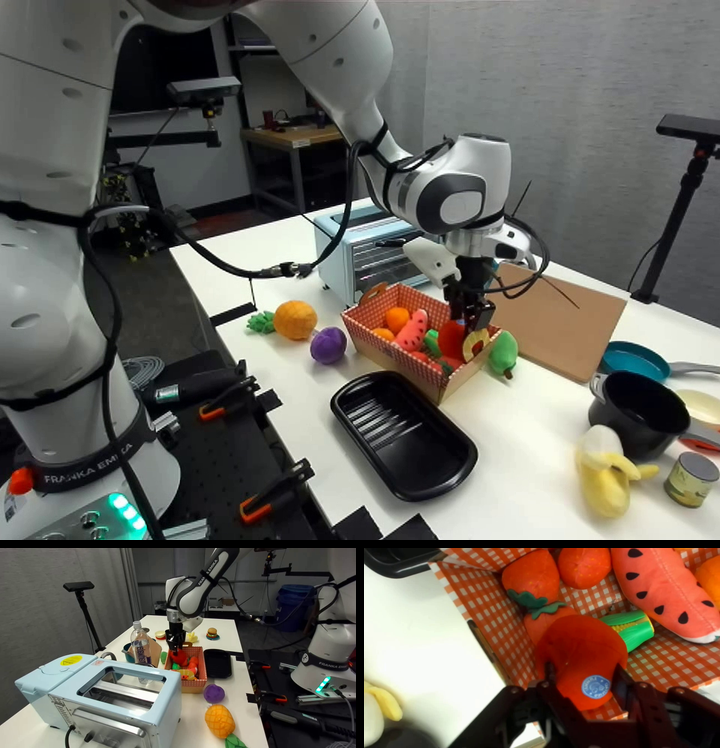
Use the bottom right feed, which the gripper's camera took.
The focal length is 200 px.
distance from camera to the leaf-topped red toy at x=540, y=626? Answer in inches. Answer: 7.8 inches
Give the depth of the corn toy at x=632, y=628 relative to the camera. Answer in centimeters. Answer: 20.6 centimeters
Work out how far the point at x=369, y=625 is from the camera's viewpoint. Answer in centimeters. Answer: 25.5 centimeters
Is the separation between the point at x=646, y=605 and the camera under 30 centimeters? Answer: Yes
